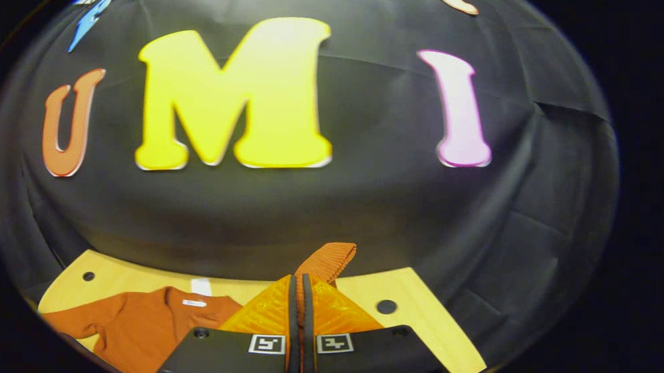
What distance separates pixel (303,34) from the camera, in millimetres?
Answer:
280 millimetres
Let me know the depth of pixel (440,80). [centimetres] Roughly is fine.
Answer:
37 centimetres
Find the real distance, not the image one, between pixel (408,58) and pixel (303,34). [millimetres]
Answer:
217 millimetres
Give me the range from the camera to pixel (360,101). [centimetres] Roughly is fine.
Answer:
34 centimetres
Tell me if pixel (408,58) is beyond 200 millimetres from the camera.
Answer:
Yes
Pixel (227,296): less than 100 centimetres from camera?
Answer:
Yes
